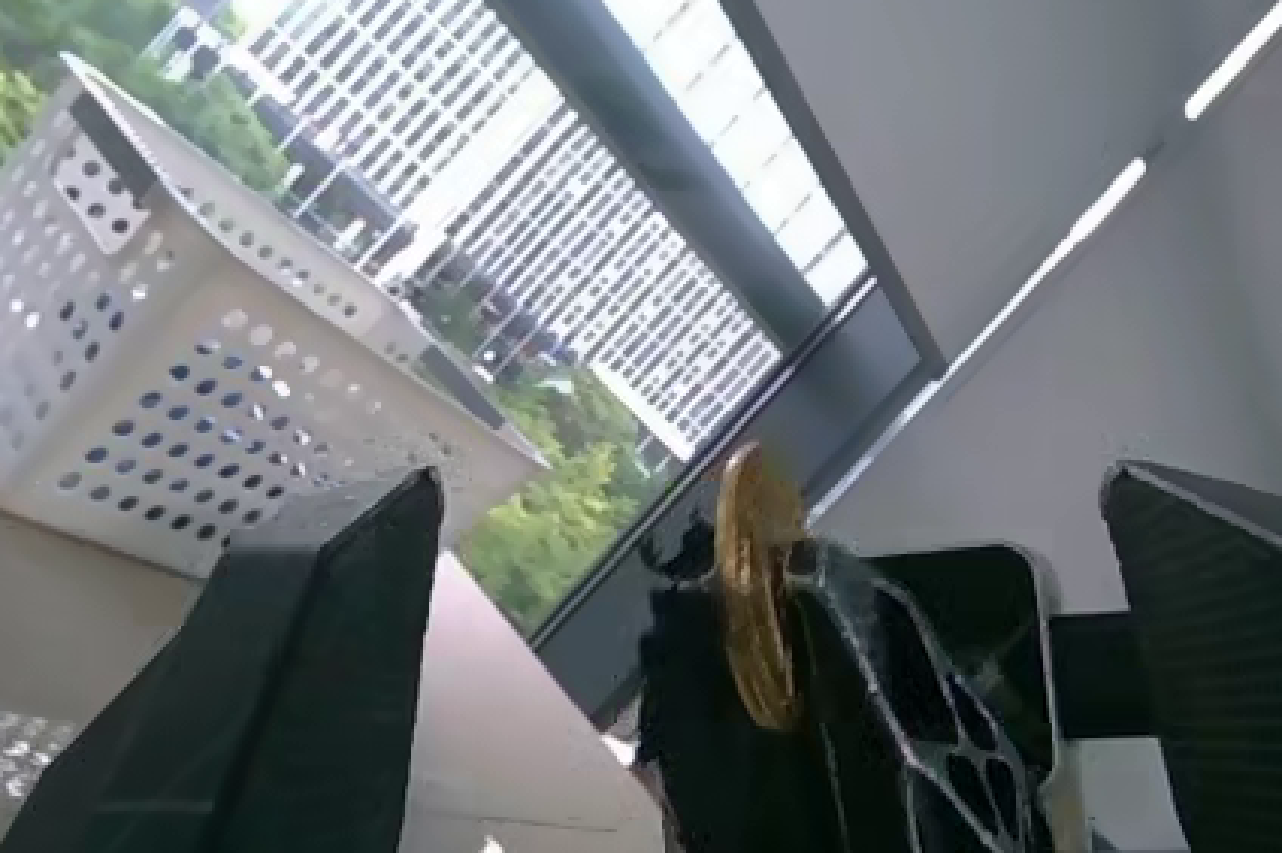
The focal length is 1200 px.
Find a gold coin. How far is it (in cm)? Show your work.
Pixel: (751, 591)
Edges: (754, 720), (764, 448)
Size in pixels = √((764 − 754)² + (720 − 448)²) = 272 px
Real size ≈ 2.4 cm
Distance from the camera = focal length × real size ÷ size in pixels = 1200 × 2.4 ÷ 272 = 10.6 cm
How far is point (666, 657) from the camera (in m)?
0.10
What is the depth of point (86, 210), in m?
0.41
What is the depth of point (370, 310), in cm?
66.0
